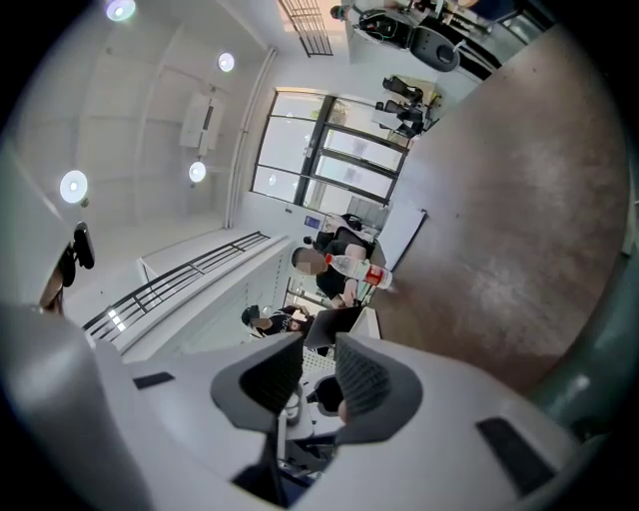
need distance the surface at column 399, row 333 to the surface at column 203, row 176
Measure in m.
The estimated distance from the surface at column 203, row 176 to the surface at column 399, row 333 is 4.89 metres.
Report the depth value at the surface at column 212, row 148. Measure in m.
In camera coordinates, the surface at column 212, row 148 has a depth of 3.10 metres.
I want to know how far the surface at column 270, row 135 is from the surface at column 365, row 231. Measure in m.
The 3D distance between the surface at column 270, row 135 and the surface at column 365, row 231 comes to 4.19 metres.
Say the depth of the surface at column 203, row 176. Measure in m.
The z-distance from the camera to the surface at column 203, row 176 is 3.07 metres.
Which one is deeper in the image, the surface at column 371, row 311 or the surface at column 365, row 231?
When the surface at column 365, row 231 and the surface at column 371, row 311 are compared by camera distance, the farther is the surface at column 365, row 231.
